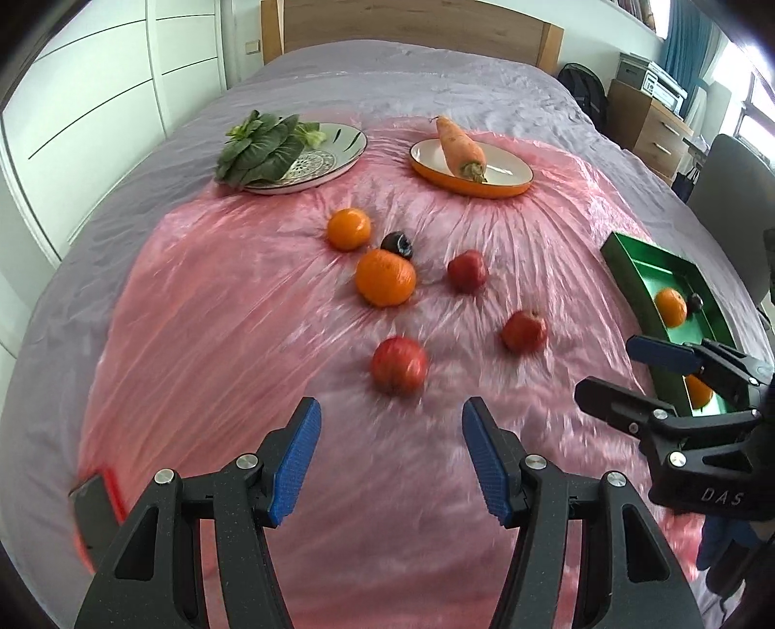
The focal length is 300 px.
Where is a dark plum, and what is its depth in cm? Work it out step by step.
Position in the image: (397, 243)
Endpoints: (384, 237), (412, 248)
Size in the image = sqrt((412 - 384)^2 + (248 - 237)^2) = 30 px
Real size ≈ 2.5 cm
Distance from the camera = focal length * real size / size in the image = 300 * 2.5 / 30 = 25.0 cm
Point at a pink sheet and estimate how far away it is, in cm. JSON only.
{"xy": [218, 315], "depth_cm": 19.2}
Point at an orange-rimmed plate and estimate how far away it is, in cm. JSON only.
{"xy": [514, 187], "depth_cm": 30.3}
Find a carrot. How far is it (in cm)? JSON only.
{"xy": [460, 145], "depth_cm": 30.7}
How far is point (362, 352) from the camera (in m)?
0.191
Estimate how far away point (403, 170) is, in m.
0.342
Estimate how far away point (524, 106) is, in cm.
67.5
